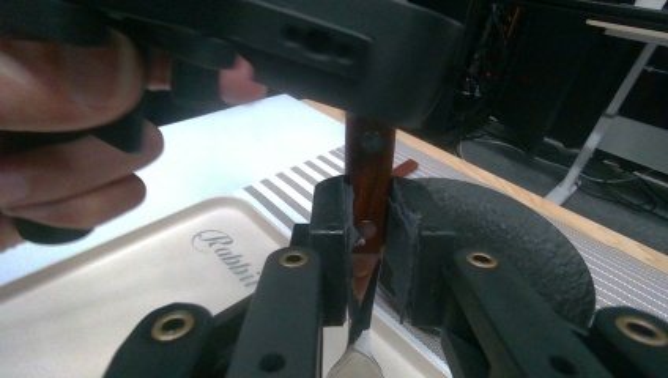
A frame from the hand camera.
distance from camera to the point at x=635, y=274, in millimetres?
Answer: 339
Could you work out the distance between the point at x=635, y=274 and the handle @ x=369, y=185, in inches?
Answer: 15.6
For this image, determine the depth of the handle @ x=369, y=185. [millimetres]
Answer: 86
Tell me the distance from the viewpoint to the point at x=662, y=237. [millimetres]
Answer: 1377
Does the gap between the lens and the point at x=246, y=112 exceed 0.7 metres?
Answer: No
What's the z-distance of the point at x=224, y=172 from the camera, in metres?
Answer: 0.416
